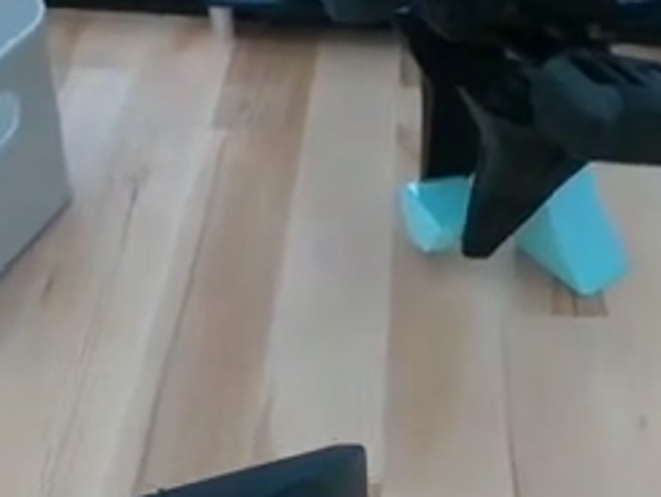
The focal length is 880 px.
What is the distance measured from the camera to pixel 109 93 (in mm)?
457

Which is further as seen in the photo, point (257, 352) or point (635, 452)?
point (257, 352)

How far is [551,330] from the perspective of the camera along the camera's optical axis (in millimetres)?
335

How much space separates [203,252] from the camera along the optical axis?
0.372 metres

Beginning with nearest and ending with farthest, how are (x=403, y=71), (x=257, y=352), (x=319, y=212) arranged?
1. (x=257, y=352)
2. (x=319, y=212)
3. (x=403, y=71)

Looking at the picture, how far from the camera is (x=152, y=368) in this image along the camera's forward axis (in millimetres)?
327

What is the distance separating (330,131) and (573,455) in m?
0.208

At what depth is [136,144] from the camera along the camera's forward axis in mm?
426

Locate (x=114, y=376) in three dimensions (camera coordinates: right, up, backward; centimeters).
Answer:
(-7.5, -4.6, -32.4)

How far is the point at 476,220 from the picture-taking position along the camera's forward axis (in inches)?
12.56

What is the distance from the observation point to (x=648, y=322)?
0.336 meters

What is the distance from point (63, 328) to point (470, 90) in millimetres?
173

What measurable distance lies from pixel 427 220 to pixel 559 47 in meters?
0.095

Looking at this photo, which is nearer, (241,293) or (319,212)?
(241,293)

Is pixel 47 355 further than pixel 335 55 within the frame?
No

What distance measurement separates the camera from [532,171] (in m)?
0.301

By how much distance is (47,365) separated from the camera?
0.328m

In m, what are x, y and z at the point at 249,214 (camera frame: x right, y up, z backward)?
(-0.033, 0.014, -0.389)

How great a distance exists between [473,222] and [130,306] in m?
0.134

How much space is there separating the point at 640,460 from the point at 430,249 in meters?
0.125

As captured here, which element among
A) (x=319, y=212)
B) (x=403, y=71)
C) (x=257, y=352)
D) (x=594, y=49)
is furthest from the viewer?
(x=403, y=71)

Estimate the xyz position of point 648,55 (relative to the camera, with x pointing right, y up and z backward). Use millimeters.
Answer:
(182, 111, -488)

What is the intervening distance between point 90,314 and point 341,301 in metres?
0.094
